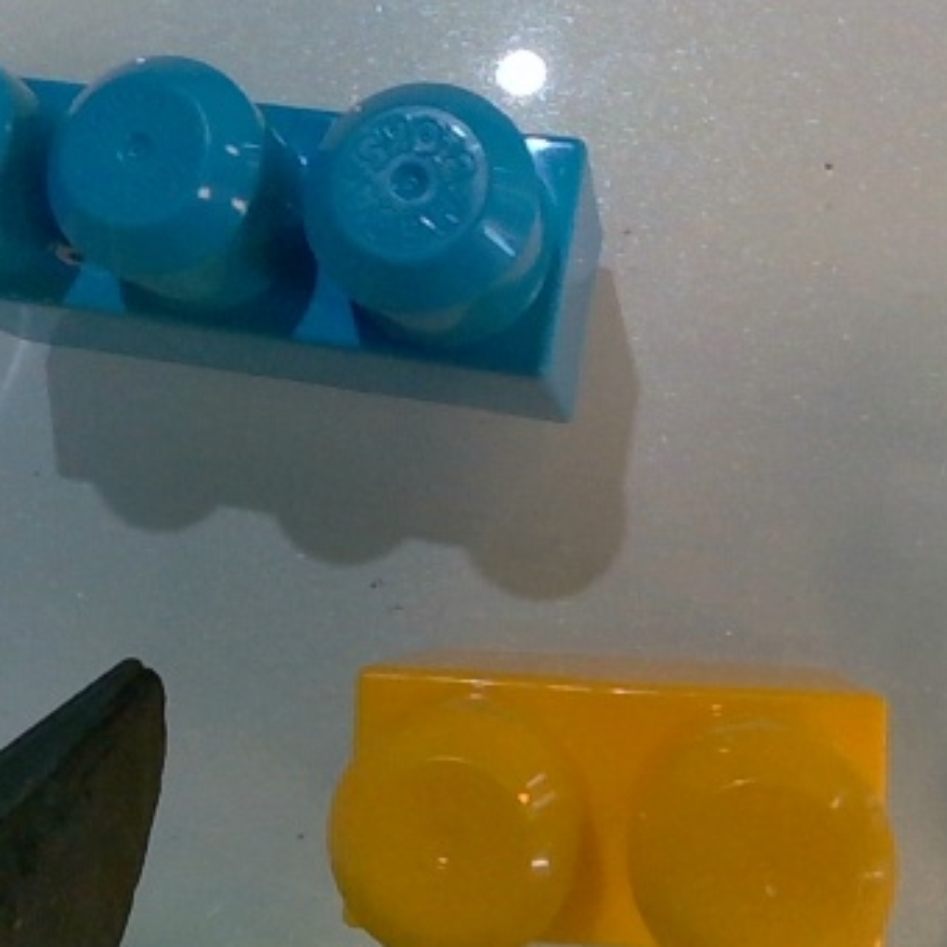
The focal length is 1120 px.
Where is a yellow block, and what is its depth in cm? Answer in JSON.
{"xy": [686, 809], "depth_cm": 11.4}
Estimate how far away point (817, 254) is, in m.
0.179
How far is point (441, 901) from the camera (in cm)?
11.4
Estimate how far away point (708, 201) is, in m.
0.182
